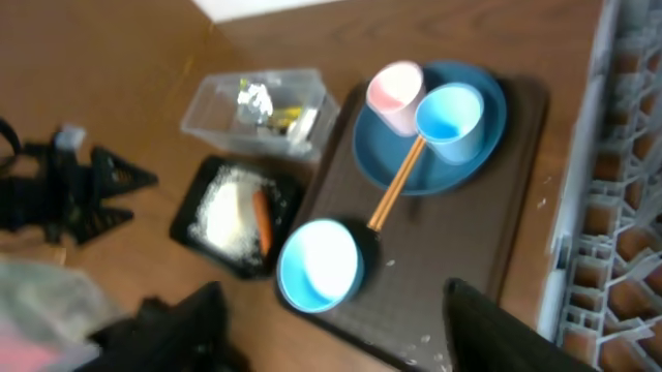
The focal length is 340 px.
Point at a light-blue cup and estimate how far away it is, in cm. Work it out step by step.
Location: (451, 107)
Edges: (417, 124), (483, 124)
Size in pixels = 483 - 417 = 66 px
Physical size ≈ 7.5 cm
Depth = focal length * physical size / size in pixels = 340 * 7.5 / 66 = 38.6 cm
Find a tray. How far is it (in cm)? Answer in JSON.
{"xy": [449, 230], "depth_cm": 42.4}
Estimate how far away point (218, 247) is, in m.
0.62
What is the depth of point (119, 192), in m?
0.38
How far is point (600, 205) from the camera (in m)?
0.34
